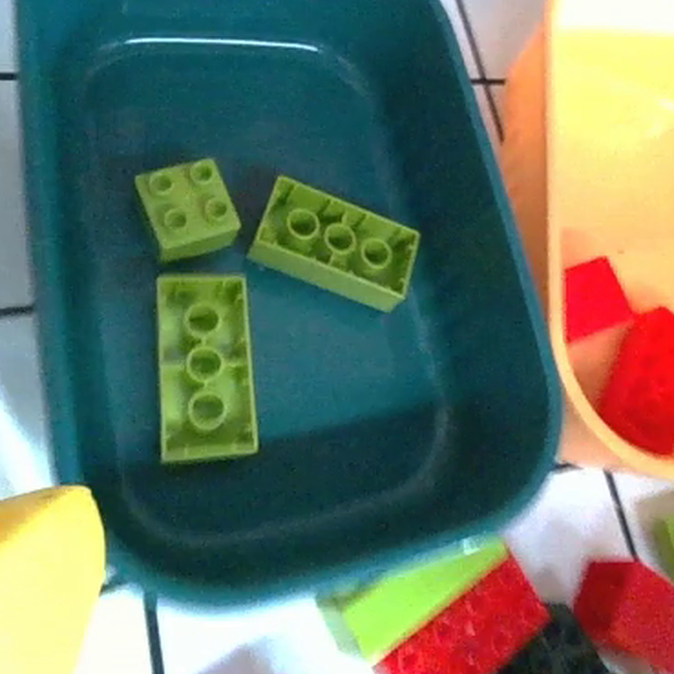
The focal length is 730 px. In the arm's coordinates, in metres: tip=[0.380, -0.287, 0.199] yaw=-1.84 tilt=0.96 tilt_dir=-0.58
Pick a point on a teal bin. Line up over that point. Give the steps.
Teal bin: at (269, 46)
Spot straight below the gripper: (206, 564)
Gap right in the picture ≈ 0.007 m
Gap up in the picture ≈ 0.223 m
Picture right, in the arm's axes = (cos(yaw), sin(yaw)) = (cos(-1.84), sin(-1.84)) = (-0.266, -0.964)
Picture up, in the arm's axes = (-sin(yaw), cos(yaw)) = (0.964, -0.266)
Move = gap right × picture right + gap up × picture up = 0.007 × (-0.266, -0.964) + 0.223 × (0.964, -0.266) = (0.213, -0.066) m
Goal = tip + move = (0.380, -0.287) + (0.213, -0.066) = (0.593, -0.353) m
Distance to move = √(0.213² + (-0.066)²) = 0.223 m
Lined up already (within 0.02 m)? 0.223 ≥ 0.02, so no
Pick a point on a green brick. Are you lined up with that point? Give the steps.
Green brick: at (205, 338)
Spot straight below the gripper: (206, 564)
Gap right in the picture ≈ -0.007 m
Gap up in the picture ≈ 0.076 m
Picture right, in the arm's axes = (cos(yaw), sin(yaw)) = (cos(-1.84), sin(-1.84)) = (-0.266, -0.964)
Picture up, in the arm's axes = (-sin(yaw), cos(yaw)) = (0.964, -0.266)
Move = gap right × picture right + gap up × picture up = -0.007 × (-0.266, -0.964) + 0.076 × (0.964, -0.266) = (0.075, -0.013) m
Goal = tip + move = (0.380, -0.287) + (0.075, -0.013) = (0.455, -0.300) m
Distance to move = √(0.075² + (-0.013)²) = 0.076 m
Lined up (within 0.02 m)? 0.076 ≥ 0.02, so no
